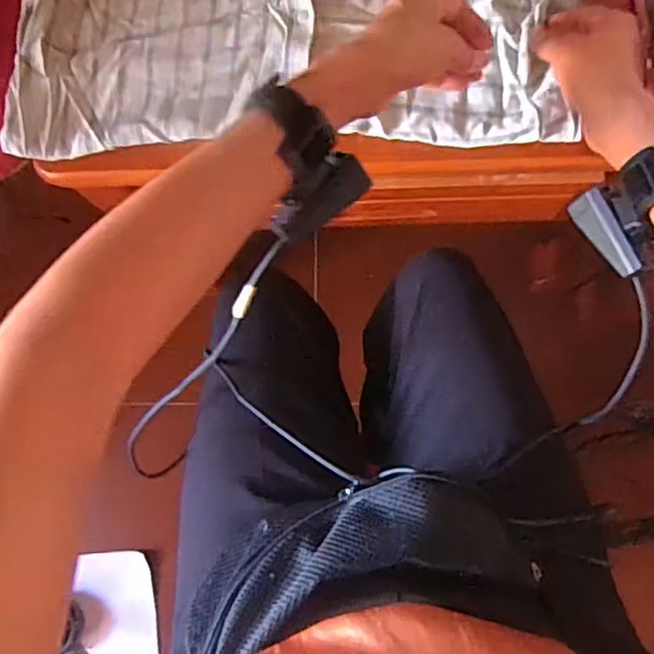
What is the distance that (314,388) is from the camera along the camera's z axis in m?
0.664

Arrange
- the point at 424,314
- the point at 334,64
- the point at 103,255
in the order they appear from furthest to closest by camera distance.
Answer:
the point at 424,314
the point at 334,64
the point at 103,255

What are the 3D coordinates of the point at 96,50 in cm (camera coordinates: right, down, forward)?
(-20.8, -24.9, 57.6)

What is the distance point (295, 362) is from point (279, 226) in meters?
0.258

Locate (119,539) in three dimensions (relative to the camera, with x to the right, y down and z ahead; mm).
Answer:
(-323, 331, 982)

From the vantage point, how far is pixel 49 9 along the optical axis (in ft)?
1.918

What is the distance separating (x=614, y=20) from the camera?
1.536 ft

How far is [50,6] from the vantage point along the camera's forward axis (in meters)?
0.586

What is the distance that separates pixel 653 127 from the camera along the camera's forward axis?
1.365 feet

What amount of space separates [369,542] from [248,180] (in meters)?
0.254

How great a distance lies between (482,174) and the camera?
60.4 centimetres

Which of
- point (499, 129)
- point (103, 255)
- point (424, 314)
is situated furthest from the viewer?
point (424, 314)

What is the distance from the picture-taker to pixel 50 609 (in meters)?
0.218

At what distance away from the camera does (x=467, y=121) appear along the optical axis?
540 millimetres

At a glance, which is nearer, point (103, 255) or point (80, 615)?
point (103, 255)

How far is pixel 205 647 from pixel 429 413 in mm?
282

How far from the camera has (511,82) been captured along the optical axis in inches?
21.35

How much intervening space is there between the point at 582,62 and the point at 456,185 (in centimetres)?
19.1

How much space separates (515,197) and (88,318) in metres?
0.459

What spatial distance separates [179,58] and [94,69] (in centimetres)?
7.8

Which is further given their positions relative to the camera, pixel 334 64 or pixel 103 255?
pixel 334 64

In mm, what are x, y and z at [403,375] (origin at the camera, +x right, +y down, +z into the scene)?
(75, 48, 627)

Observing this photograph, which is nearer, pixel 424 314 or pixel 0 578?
pixel 0 578
